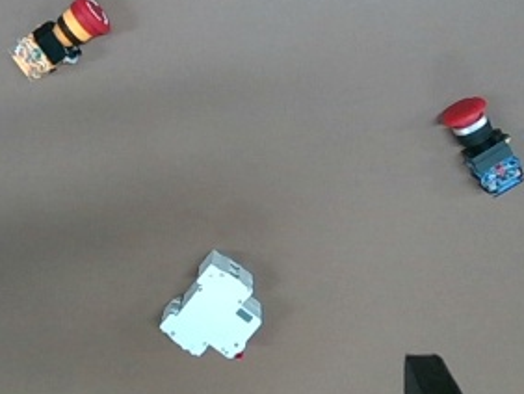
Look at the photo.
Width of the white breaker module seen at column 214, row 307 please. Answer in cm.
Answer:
8.6 cm
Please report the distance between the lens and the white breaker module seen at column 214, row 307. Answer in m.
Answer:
0.599 m
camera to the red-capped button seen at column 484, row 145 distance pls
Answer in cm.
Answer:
58.3 cm
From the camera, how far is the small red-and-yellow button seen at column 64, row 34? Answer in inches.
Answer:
22.6 in
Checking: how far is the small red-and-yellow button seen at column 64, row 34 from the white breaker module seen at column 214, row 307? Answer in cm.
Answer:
25.6 cm
